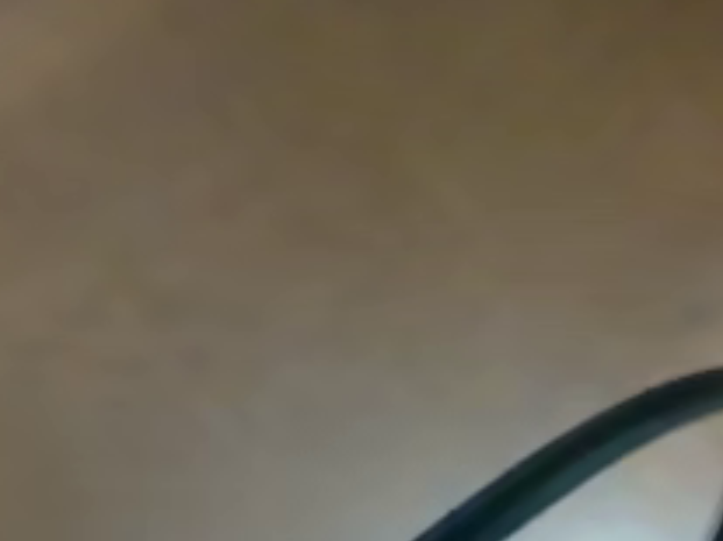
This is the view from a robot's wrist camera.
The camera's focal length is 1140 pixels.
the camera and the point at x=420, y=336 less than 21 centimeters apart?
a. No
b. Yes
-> a. No
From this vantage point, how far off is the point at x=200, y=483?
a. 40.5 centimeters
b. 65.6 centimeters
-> a. 40.5 centimeters
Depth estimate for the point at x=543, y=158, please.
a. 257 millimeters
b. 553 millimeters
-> b. 553 millimeters
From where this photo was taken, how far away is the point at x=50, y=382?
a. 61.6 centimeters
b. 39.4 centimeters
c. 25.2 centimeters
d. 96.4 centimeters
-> b. 39.4 centimeters
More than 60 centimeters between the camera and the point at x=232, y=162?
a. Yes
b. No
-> b. No
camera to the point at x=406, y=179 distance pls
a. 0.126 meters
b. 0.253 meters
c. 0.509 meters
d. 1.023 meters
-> c. 0.509 meters
